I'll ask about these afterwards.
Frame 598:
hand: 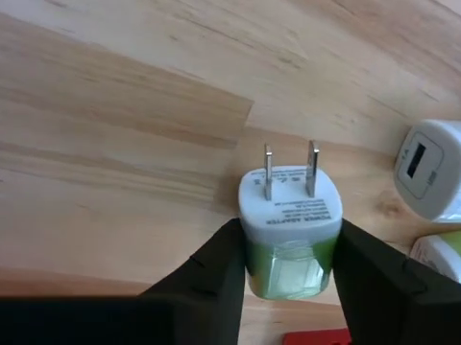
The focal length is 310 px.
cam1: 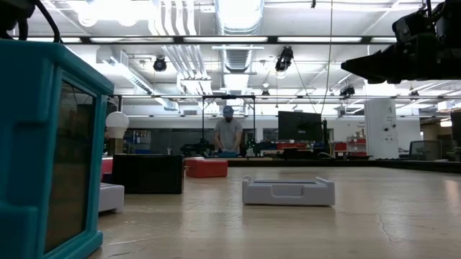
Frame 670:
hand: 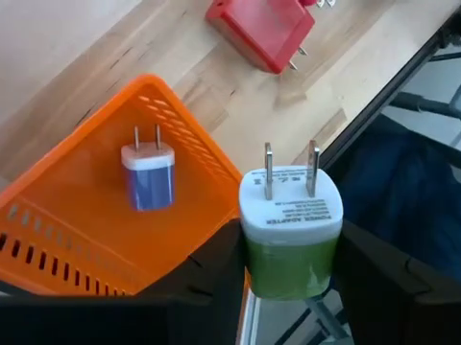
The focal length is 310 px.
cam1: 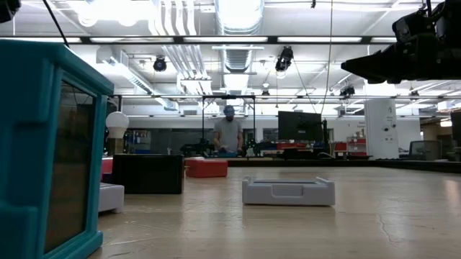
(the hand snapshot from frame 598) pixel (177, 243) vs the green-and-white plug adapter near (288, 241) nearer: The green-and-white plug adapter near (288, 241).
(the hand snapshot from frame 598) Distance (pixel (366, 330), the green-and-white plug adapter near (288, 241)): 29 millimeters.
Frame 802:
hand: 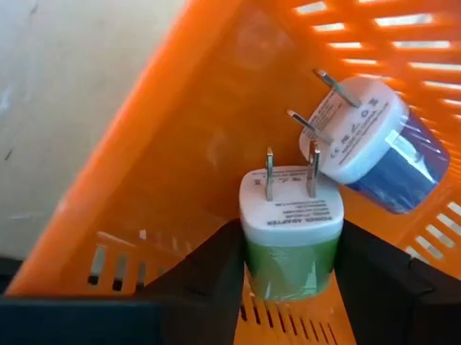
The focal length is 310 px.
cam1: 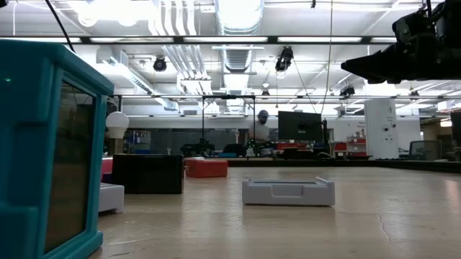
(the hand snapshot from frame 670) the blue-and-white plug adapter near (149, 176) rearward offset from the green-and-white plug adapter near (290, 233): 103 millimeters.
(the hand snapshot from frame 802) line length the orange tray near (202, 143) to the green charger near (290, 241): 40 millimeters.
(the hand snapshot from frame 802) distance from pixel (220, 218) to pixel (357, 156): 57 millimeters.
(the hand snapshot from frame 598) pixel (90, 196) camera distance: 106 millimeters.
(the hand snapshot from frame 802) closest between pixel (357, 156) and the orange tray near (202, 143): Pixel (357, 156).
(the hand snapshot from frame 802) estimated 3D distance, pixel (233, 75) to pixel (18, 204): 73 millimeters.
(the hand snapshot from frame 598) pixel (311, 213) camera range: 83 millimeters.
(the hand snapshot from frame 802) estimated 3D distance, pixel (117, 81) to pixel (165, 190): 36 millimeters.
